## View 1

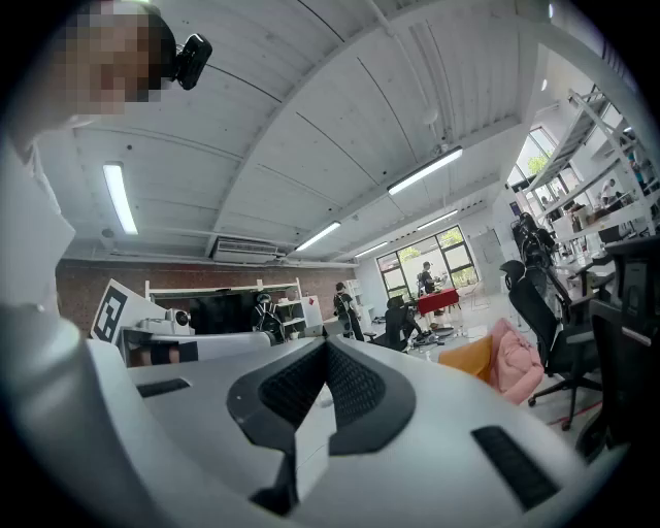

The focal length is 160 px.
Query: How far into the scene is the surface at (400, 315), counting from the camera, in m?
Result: From the viewpoint of this photo, the surface at (400, 315) is 2.02m away.
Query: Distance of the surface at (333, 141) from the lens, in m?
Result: The depth of the surface at (333, 141) is 1.56m.
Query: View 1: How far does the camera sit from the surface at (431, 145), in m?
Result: Relative to the camera, the surface at (431, 145) sits at a depth of 1.75m.
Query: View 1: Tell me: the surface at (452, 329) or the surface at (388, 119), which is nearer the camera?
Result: Of the surface at (452, 329) and the surface at (388, 119), the shallower in depth is the surface at (388, 119).
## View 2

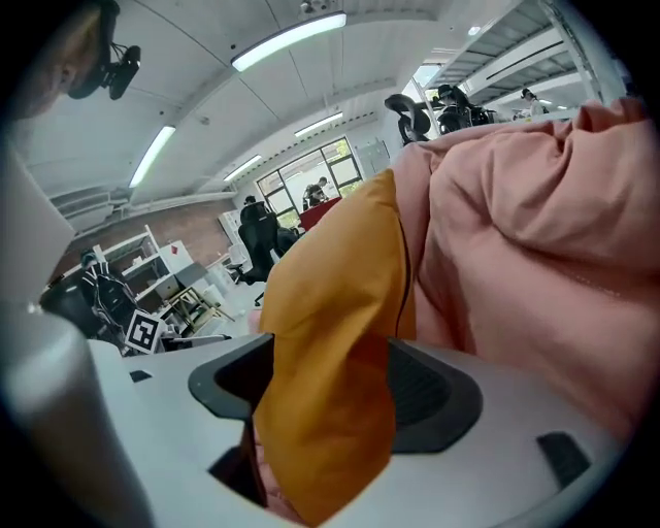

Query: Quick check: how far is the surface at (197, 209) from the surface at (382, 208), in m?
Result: Measured in 3D, the distance from the surface at (197, 209) to the surface at (382, 208) is 5.42m.
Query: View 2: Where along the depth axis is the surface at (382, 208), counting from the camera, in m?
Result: The surface at (382, 208) has a depth from the camera of 0.18m.
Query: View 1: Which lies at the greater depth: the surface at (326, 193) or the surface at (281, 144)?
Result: Between the surface at (326, 193) and the surface at (281, 144), the greater distance from the camera belongs to the surface at (326, 193).
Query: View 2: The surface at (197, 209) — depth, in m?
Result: The distance from the camera to the surface at (197, 209) is 3.61m.
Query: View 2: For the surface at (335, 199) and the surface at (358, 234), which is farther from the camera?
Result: In terms of distance to the camera, between the surface at (335, 199) and the surface at (358, 234) the larger belongs to the surface at (335, 199).
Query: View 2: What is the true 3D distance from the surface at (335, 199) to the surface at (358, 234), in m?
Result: From the surface at (335, 199) to the surface at (358, 234) it is 2.81m.
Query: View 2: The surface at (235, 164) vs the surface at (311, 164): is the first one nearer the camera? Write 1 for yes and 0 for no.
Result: 1
